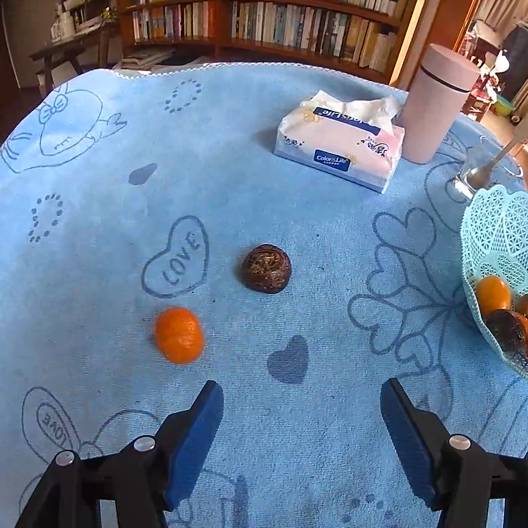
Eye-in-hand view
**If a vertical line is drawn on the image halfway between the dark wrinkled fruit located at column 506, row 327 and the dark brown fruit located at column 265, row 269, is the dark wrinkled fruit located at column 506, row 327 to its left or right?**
right

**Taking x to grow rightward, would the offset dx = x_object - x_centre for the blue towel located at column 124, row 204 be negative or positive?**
negative

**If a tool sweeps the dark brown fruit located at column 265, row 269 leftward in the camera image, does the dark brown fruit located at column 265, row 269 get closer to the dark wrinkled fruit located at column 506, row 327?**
no

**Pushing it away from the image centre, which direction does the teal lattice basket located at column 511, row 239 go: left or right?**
right

